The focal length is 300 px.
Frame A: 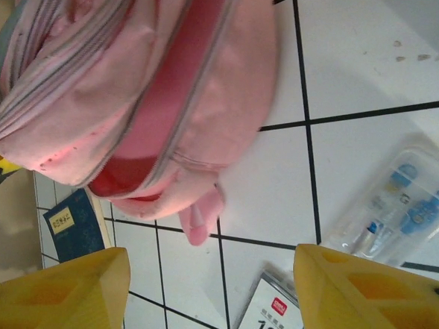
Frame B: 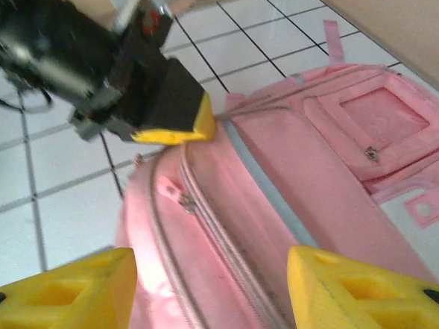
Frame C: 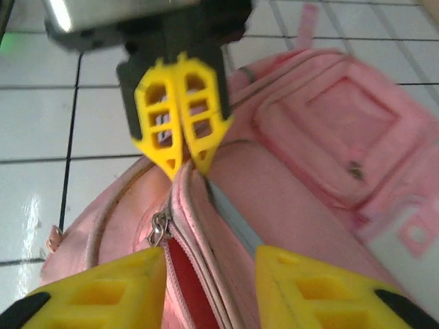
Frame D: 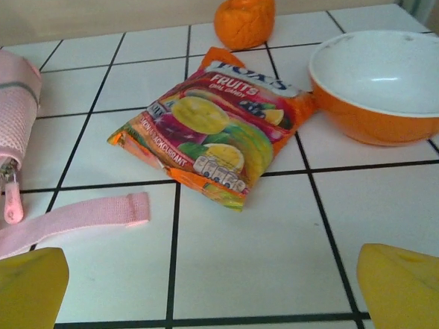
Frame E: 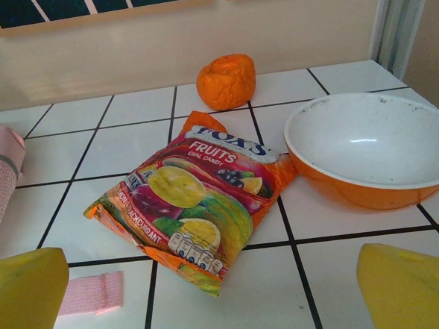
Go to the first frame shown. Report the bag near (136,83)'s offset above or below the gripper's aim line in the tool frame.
Jog 1.1 inches up.
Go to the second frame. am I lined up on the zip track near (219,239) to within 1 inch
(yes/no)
No.
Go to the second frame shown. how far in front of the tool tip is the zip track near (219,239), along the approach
3.5 inches ahead.
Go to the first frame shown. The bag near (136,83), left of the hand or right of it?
Left!
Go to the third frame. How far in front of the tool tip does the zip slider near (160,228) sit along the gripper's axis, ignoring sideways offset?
Something like 1.7 inches.
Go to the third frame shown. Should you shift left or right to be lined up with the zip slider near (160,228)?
Left.
